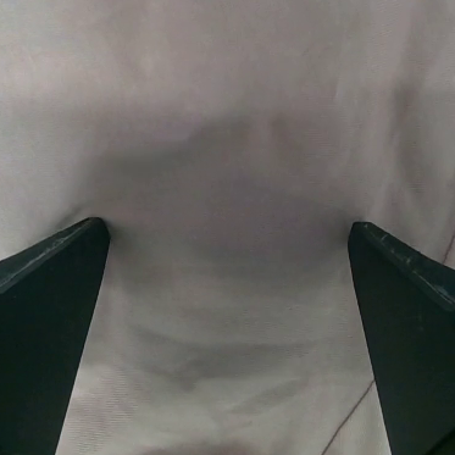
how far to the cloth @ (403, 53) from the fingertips Roughly 8 centimetres.
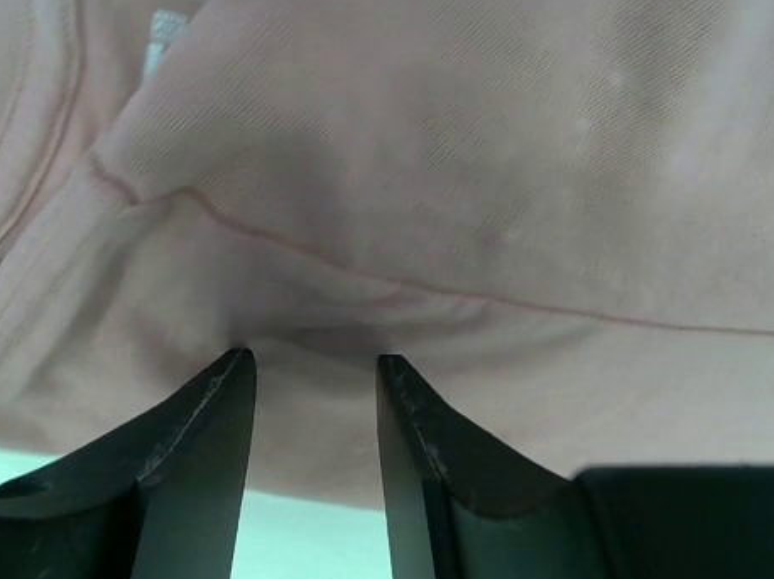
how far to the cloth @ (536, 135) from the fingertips Roughly 7 centimetres.
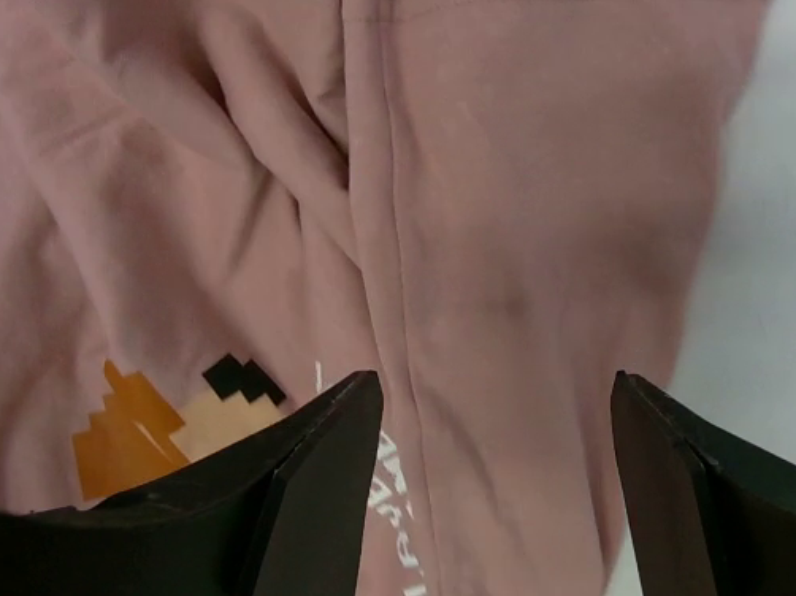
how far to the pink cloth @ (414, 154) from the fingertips Roughly 10 centimetres.
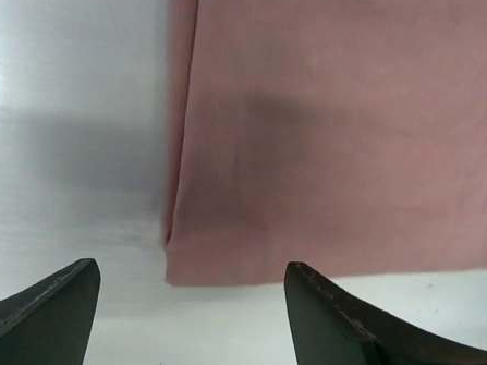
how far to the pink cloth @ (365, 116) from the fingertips Roughly 9 centimetres.
